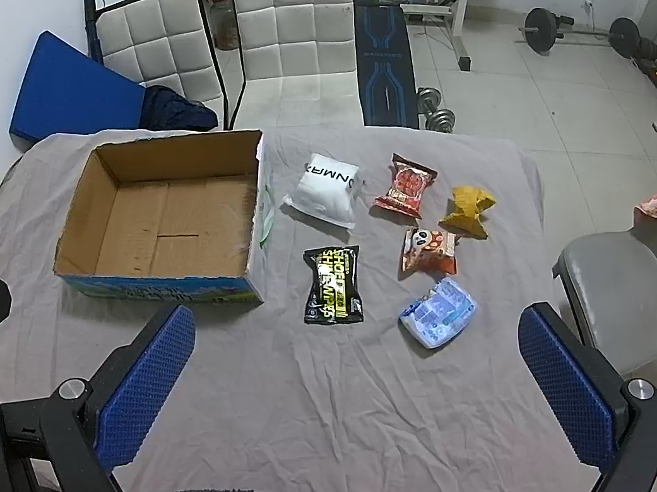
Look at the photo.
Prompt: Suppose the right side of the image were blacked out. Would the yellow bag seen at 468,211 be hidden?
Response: Yes

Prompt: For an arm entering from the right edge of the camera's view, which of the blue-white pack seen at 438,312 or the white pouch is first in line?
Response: The blue-white pack

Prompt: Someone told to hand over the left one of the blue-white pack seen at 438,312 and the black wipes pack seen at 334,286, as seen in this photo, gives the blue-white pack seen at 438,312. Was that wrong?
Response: Yes

